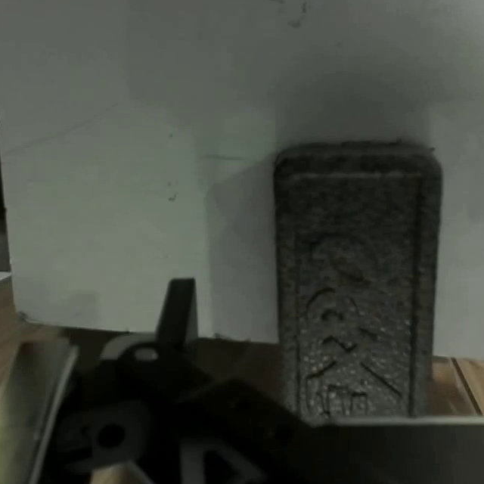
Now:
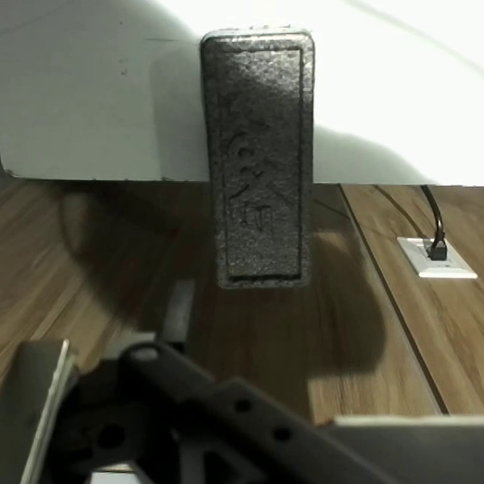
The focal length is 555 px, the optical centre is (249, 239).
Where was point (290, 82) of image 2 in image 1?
[402, 221]
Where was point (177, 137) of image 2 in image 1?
[237, 282]
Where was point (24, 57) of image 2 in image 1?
[50, 176]
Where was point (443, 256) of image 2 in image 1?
out of view
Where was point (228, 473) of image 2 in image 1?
on the gripper
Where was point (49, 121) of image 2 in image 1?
[74, 255]
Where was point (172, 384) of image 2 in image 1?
on the gripper
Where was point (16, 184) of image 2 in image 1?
hidden
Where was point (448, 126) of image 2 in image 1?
out of view
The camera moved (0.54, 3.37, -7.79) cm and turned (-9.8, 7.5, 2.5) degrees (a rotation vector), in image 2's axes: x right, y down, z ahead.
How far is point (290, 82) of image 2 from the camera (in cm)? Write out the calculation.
In image 1: (402, 221)
Lens distortion: small
Without the rotation = (402, 221) rotated by (9.8, -7.5, -2.5) degrees = (325, 121)
Disparity in y = 121 − 82 = 39 px
Pixels from centre = 121 − 239 = -118 px
Depth = (focal length × move down − pixels from centre × move ahead) ÷ disparity = (555 × 3.37 − (-118) × (-7.79)) ÷ 39 = (1870.35 − 919.22) ÷ 39 = 951.13 ÷ 39 = 24.4 cm
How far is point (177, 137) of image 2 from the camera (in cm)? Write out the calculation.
In image 1: (237, 282)
Lens distortion: small
Without the rotation = (237, 282) rotated by (9.8, -7.5, -2.5) degrees = (163, 189)
Disparity in y = 189 − 137 = 52 px
Pixels from centre = 189 − 239 = -50 px
Depth = (focal length × move down − pixels from centre × move ahead) ÷ disparity = (555 × 3.37 − (-50) × (-7.79)) ÷ 52 = (1870.35 − 389.5) ÷ 52 = 1480.85 ÷ 52 = 28.5 cm
